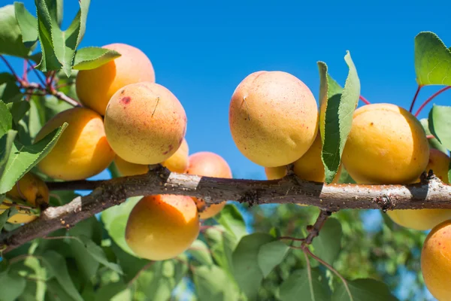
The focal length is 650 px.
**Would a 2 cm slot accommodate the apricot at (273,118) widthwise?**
no

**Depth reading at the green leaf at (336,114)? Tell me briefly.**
Its depth is about 31.2 cm.

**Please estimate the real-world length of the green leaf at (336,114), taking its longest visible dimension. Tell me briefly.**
It's 6.2 cm long.

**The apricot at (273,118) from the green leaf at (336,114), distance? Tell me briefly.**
Roughly 3.1 cm.

